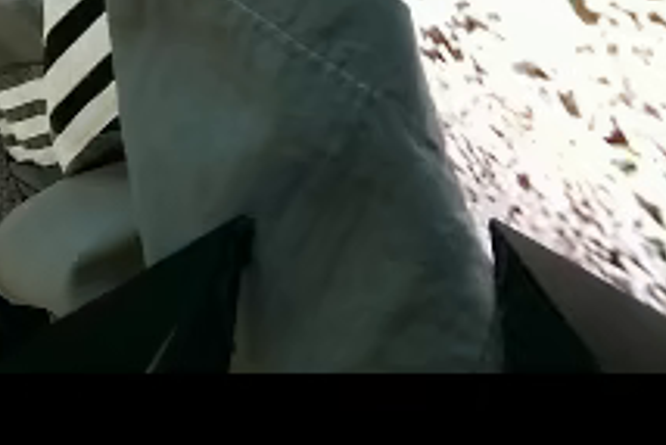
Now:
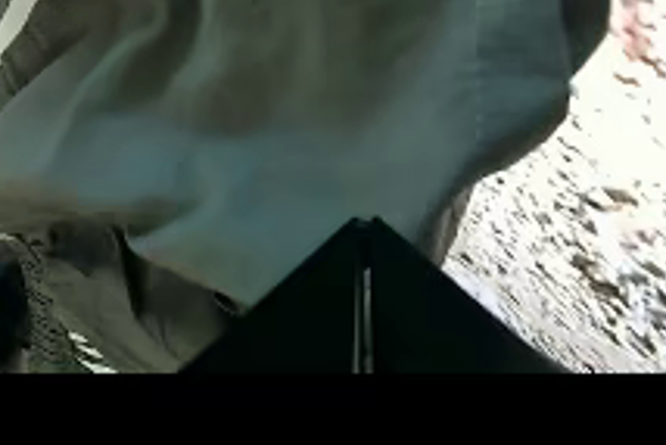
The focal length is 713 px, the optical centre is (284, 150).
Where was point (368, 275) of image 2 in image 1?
on the gripper
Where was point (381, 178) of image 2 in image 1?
out of view
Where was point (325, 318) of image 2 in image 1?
on the gripper
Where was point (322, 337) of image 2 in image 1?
on the gripper
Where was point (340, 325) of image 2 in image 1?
on the gripper
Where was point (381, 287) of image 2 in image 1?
on the gripper
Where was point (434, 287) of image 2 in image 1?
on the gripper
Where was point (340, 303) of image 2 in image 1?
on the gripper
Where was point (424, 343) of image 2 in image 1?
on the gripper
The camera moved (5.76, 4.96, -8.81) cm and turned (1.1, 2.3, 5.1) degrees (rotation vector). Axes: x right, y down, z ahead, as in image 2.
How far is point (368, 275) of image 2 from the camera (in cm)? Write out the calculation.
Match in image 1: it moves with the camera, so can't triangulate
Estimated depth ~ 14.1 cm
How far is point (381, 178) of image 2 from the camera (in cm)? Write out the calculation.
Match in image 1: out of view, so can't triangulate
Estimated depth ~ 21.2 cm
